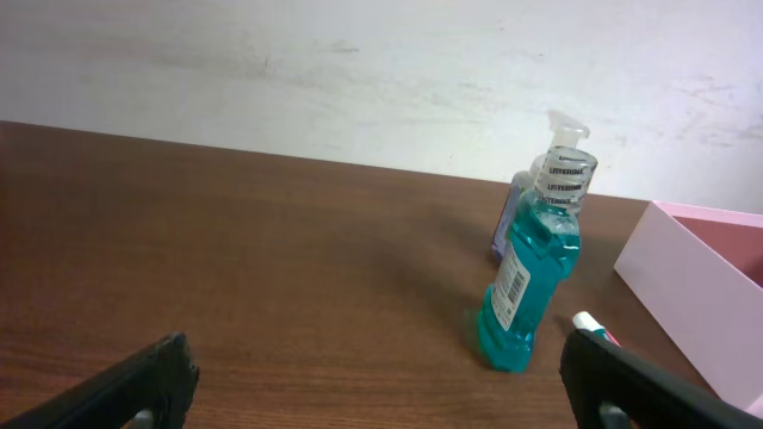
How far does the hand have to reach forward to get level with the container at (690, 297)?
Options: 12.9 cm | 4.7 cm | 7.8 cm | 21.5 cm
21.5 cm
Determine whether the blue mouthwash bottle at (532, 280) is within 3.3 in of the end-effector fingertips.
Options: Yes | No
No
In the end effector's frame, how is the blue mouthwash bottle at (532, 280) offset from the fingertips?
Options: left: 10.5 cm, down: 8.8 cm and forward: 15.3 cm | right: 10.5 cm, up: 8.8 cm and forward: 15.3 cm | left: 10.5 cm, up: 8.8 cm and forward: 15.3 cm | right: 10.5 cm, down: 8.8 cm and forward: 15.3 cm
right: 10.5 cm, down: 8.8 cm and forward: 15.3 cm
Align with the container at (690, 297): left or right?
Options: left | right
right
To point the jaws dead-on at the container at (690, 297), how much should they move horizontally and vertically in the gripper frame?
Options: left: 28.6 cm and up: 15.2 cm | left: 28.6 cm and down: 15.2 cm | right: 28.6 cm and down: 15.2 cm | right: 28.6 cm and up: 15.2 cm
right: 28.6 cm and down: 15.2 cm
